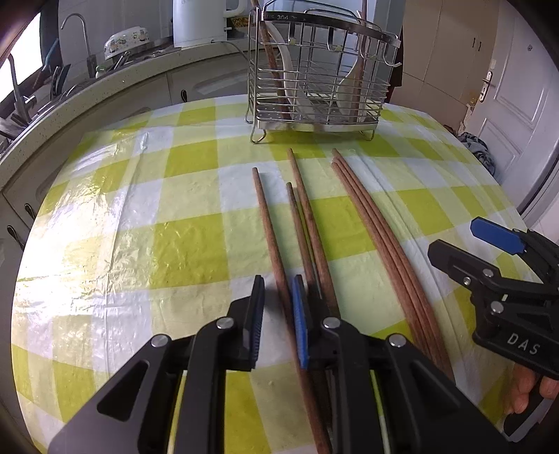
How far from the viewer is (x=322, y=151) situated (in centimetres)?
22.8

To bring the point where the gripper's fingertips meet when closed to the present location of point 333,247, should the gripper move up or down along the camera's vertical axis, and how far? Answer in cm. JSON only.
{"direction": "up", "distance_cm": 2.2}

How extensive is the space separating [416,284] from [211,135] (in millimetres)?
263

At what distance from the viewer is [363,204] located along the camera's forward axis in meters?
0.18

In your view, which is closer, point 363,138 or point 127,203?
point 127,203

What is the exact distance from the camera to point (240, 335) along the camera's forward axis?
2.71 inches

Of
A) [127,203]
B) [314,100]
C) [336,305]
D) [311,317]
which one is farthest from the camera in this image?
[314,100]

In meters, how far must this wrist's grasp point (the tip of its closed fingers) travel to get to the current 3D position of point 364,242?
0.08

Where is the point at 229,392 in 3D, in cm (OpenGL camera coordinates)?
(-2.8, -9.1, -9.3)

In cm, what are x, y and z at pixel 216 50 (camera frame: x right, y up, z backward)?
(-15.6, 45.0, -38.5)

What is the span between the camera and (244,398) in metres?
0.09

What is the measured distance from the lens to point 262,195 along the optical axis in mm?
177

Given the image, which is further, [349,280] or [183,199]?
[183,199]

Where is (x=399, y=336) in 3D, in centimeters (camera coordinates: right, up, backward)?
(4.5, -4.0, -6.4)

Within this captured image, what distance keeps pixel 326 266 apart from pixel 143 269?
0.13 m

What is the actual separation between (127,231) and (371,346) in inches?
7.39

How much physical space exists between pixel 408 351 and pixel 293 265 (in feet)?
0.32

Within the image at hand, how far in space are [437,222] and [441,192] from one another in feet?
0.20

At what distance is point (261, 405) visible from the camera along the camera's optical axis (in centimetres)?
9.0

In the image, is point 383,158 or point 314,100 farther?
point 383,158

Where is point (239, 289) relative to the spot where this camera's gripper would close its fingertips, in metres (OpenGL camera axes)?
(-0.024, -0.003, -0.001)

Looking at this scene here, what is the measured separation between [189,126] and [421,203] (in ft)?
0.98

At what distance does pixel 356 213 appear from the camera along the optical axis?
0.575 feet

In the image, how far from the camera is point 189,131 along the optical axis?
24.2cm

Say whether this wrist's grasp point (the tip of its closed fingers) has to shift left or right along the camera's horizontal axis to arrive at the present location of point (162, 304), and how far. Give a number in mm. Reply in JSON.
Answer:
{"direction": "left", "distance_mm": 75}

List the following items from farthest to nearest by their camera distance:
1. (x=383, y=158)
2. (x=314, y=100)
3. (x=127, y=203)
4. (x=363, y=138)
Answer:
(x=363, y=138) > (x=383, y=158) > (x=314, y=100) > (x=127, y=203)

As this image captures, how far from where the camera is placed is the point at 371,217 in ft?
0.55
